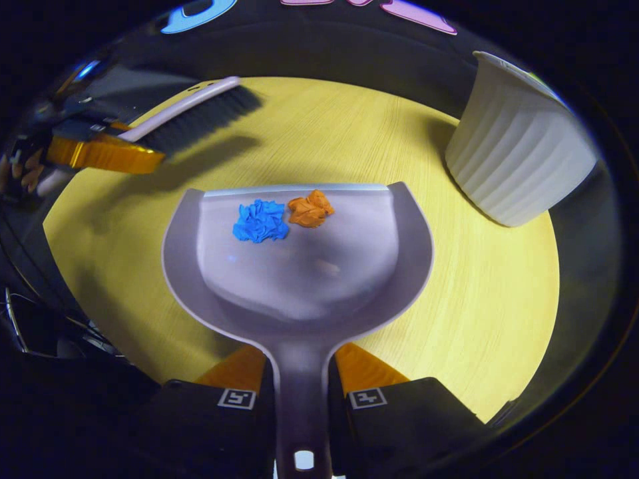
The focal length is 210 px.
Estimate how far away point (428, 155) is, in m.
0.217
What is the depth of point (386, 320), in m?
0.102
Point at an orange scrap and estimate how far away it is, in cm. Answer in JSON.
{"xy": [309, 208], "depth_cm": 16.1}
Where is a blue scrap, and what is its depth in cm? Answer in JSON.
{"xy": [261, 221], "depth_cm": 16.4}
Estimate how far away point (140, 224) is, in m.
0.194
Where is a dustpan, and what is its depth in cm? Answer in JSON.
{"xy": [299, 259], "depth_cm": 15.5}
